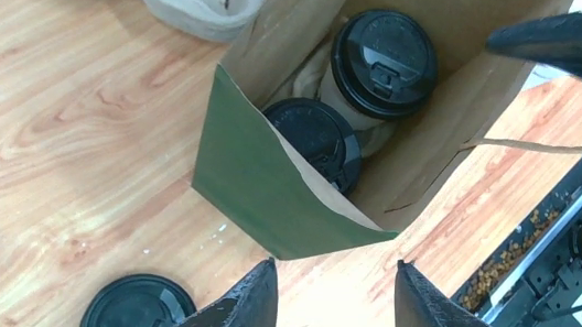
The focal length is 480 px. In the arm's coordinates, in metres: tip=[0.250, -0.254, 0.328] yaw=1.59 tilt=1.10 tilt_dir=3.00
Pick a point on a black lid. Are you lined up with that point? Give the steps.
Black lid: pixel (385, 64)
Going straight down, the gripper lands at: (232, 291)
Gap right in the image: about 0.093 m
Gap up in the image: about 0.173 m
Image right, in the arm's axes = (cos(yaw), sin(yaw)) = (cos(1.59), sin(1.59)) = (-0.019, 1.000)
Image up, in the arm's axes = (-sin(yaw), cos(yaw)) = (-1.000, -0.019)
Move = gap right * image right + gap up * image up = 0.093 * (-0.019, 1.000) + 0.173 * (-1.000, -0.019) = (-0.175, 0.090) m
Target = tip + move = (0.250, -0.254) + (-0.175, 0.090) = (0.075, -0.164) m
Length of the move = sqrt((-0.175)^2 + 0.090^2) = 0.197 m
Lined up (within 0.02 m)? 0.197 >= 0.02, so no
